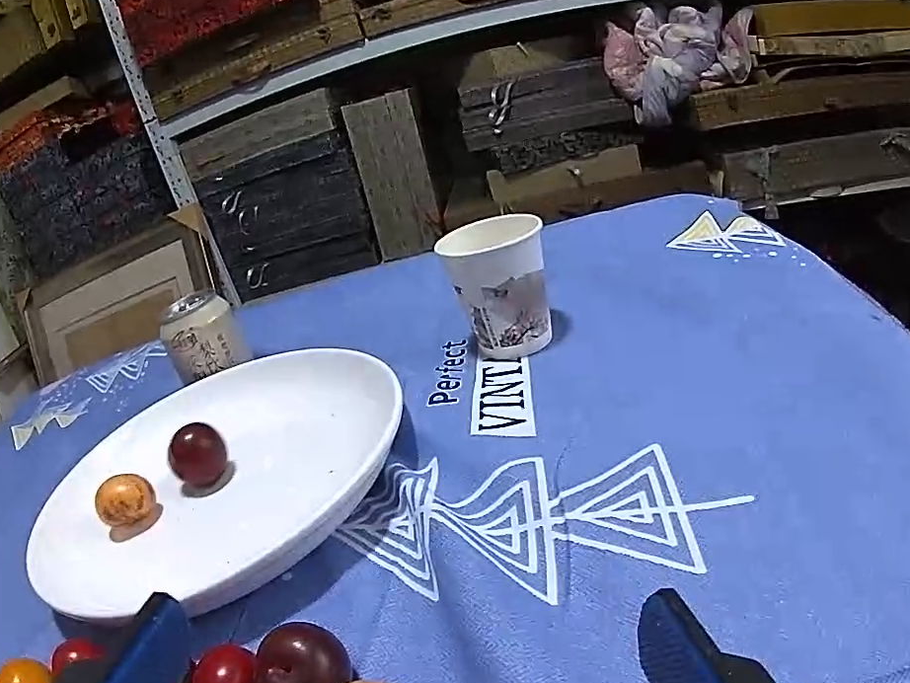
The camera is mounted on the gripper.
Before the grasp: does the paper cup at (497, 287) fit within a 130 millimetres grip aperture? yes
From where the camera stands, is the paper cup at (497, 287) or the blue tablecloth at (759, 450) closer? the blue tablecloth
